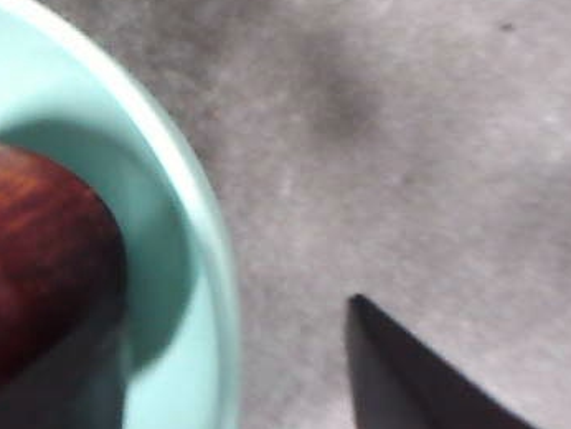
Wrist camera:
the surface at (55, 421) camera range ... 86 mm.
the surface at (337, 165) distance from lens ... 154 mm.
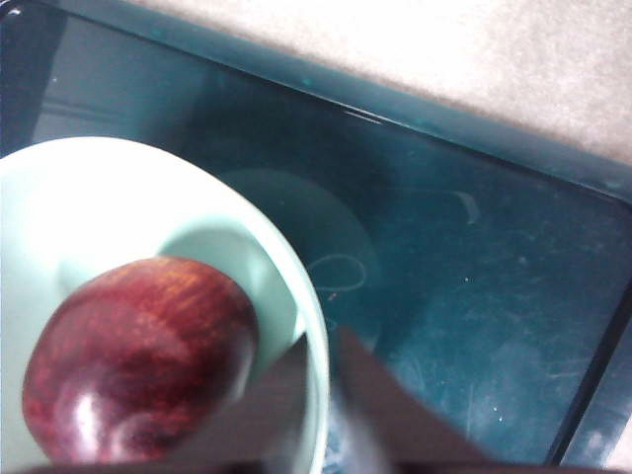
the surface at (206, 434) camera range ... 74 mm.
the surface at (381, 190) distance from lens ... 146 mm.
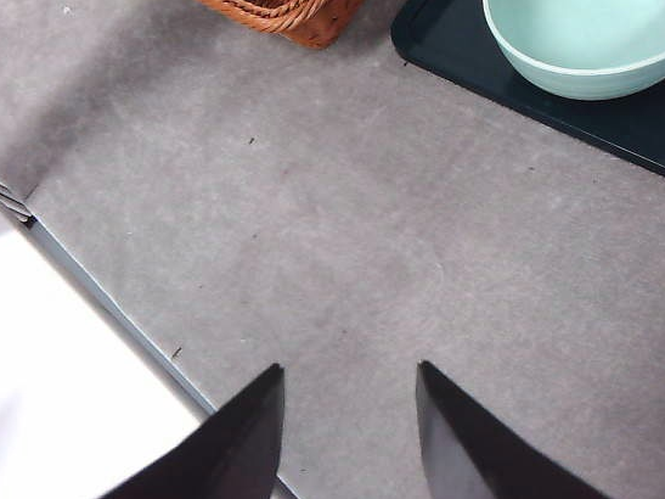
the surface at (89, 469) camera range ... 352 mm.
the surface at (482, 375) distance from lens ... 284 mm.
